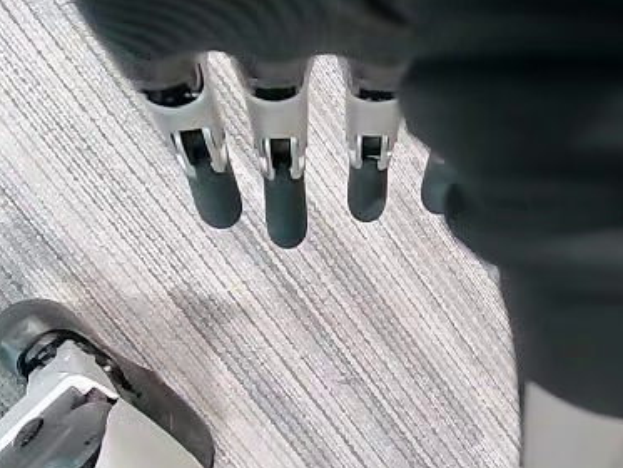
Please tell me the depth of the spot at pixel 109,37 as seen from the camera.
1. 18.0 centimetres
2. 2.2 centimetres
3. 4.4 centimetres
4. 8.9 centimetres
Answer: 4. 8.9 centimetres
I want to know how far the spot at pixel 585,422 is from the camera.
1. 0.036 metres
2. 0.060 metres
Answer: 2. 0.060 metres
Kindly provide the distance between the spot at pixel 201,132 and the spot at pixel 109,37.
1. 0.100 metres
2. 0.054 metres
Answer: 2. 0.054 metres
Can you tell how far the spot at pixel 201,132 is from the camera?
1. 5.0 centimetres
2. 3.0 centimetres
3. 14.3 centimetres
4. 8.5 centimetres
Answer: 3. 14.3 centimetres
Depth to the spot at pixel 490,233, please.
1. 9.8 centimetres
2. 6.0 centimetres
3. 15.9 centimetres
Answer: 2. 6.0 centimetres
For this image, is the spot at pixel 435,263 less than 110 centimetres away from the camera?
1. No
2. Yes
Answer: 2. Yes
